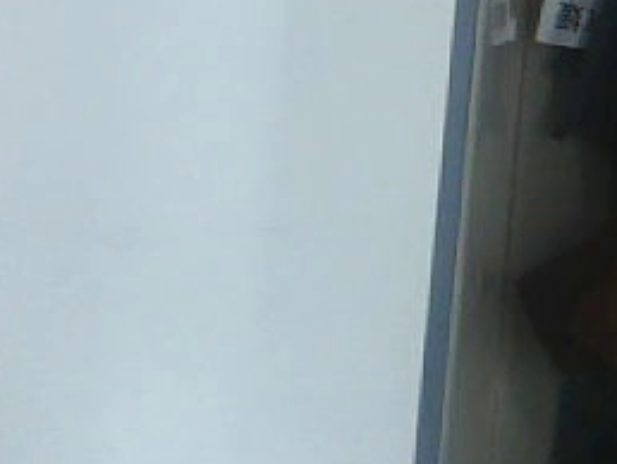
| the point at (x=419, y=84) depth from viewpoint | 18.1 inches. |
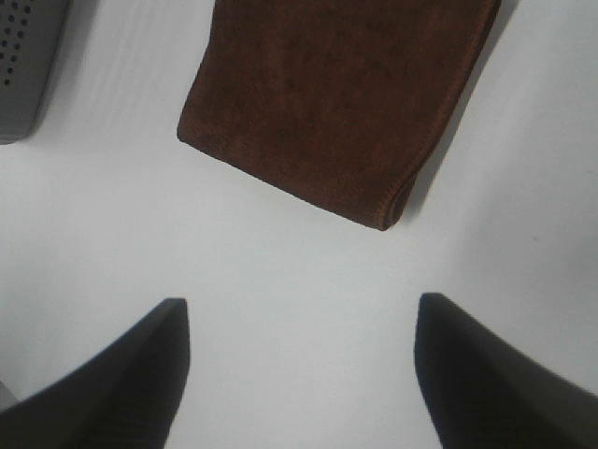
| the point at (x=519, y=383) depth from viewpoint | 3.1 inches. |
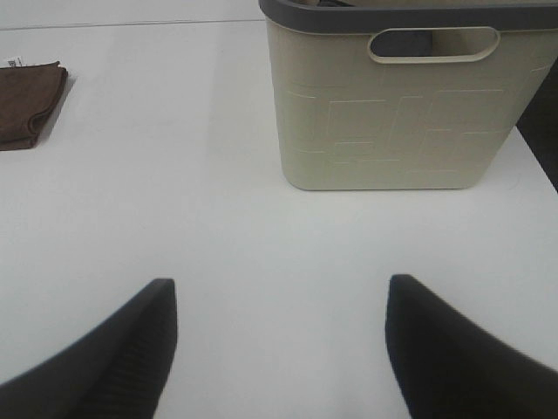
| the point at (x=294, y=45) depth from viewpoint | 13.0 inches. |
